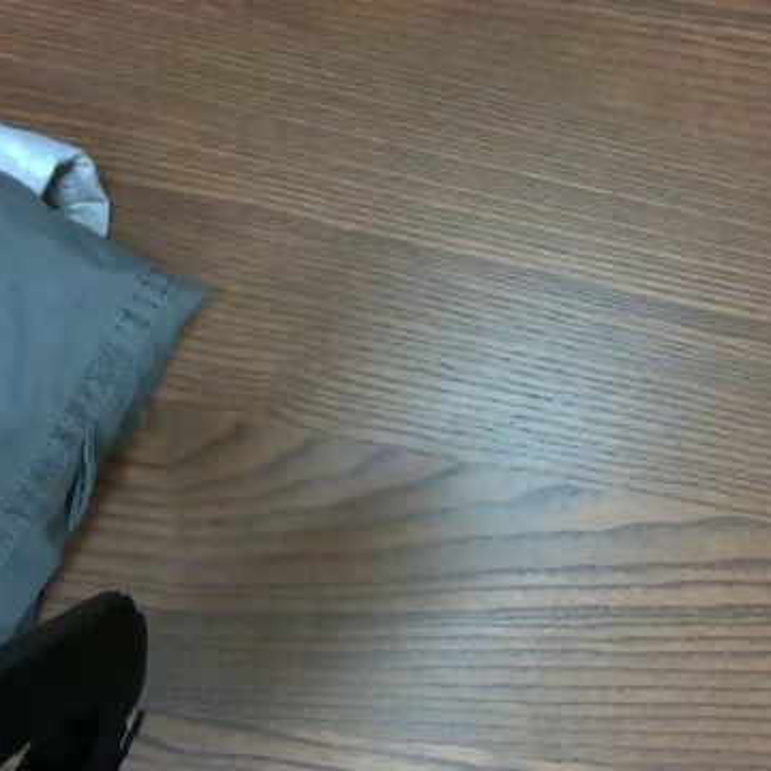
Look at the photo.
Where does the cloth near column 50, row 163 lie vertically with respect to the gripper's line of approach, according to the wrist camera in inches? up 1.4
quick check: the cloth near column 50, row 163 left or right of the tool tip left
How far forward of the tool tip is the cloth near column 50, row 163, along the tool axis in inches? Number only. 7.2
